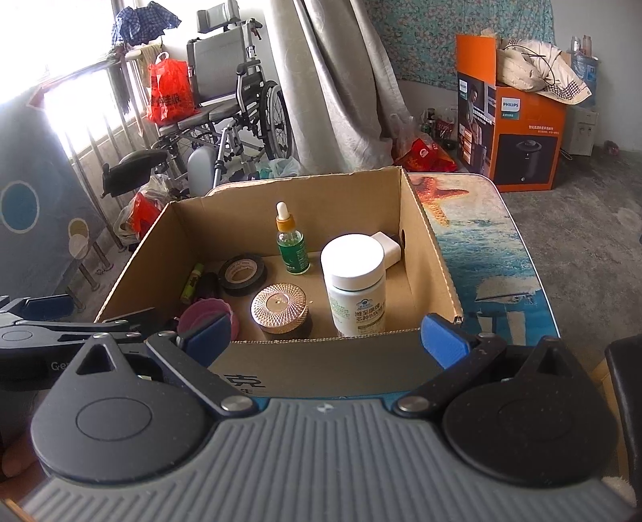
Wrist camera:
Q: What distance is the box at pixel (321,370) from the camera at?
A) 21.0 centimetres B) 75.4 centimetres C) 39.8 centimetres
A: A
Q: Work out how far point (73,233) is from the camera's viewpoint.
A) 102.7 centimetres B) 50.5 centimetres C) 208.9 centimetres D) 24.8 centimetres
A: A
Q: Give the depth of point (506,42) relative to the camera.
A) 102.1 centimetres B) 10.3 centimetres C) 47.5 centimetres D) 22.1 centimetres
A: A
